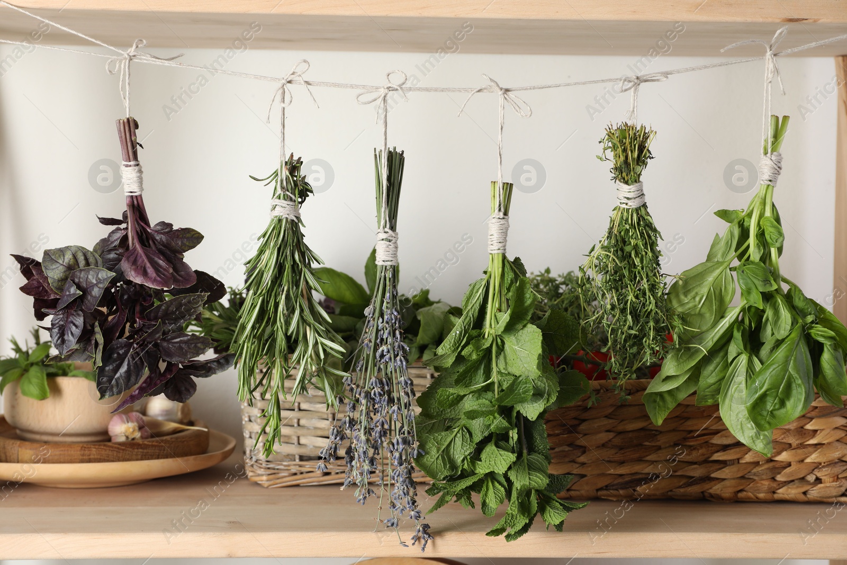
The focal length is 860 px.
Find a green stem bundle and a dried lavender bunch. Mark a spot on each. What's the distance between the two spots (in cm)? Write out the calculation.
Green stem bundle: at (497, 398), depth ≈ 75.1 cm
Dried lavender bunch: at (382, 382), depth ≈ 78.3 cm
Offset in the image plane ≈ 10.2 cm
Depth offset = 78.3 − 75.1 = 3.2 cm
Distance = √(offset in the image plane² + depth offset²) = √(10.2² + 3.2²) = 10.7 cm
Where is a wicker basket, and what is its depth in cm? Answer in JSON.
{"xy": [300, 438], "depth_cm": 88.6}
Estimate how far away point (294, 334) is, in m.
0.79
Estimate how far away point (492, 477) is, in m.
0.77
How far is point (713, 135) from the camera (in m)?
1.07
